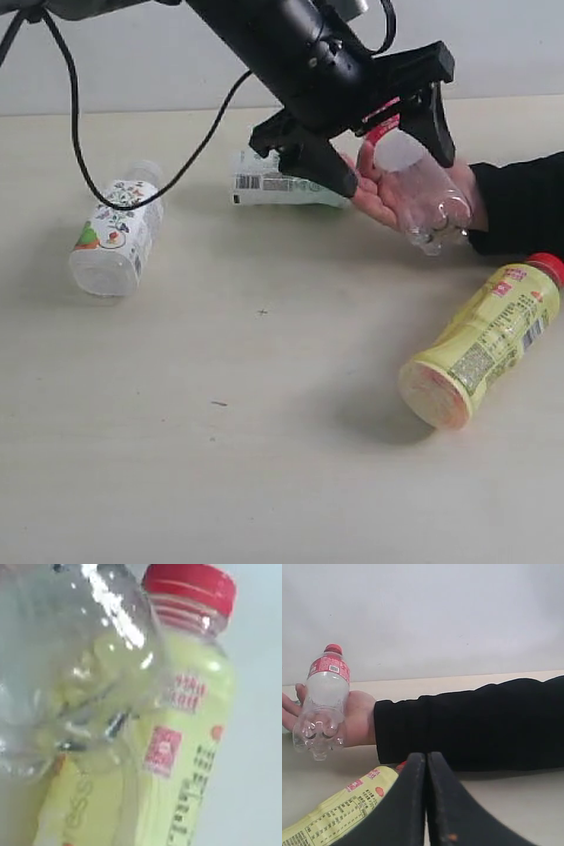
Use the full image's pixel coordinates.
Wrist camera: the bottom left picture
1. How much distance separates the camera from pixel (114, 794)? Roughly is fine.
I'd say 26 centimeters.
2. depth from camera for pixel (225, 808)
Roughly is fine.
37 centimeters from the camera.
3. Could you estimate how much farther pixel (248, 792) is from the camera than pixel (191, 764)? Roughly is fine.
Something like 11 centimeters.
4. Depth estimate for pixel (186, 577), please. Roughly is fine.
28 centimeters.
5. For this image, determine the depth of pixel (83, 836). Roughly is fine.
It's 26 centimeters away.
